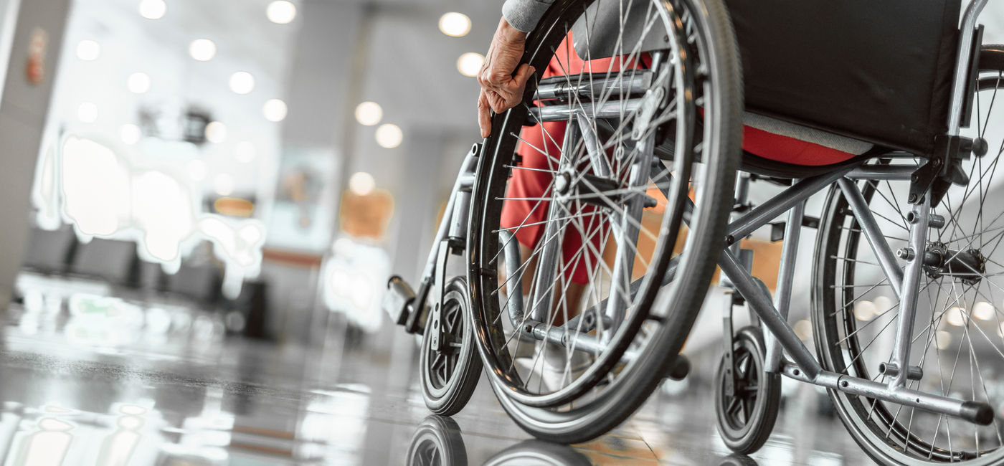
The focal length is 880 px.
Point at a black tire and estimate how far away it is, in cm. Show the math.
Position in the image: (453, 360)
Endpoints: (444, 415), (458, 277)
Apparent span = √((458 - 444)² + (415 - 277)²) = 139 px
True span ≈ 20.0 cm
Distance = focal length · true span / apparent span = 880 · 20.0 / 139 = 126.6 cm
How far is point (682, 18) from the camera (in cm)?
92.8
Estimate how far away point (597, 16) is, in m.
1.095
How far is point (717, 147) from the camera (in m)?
0.843
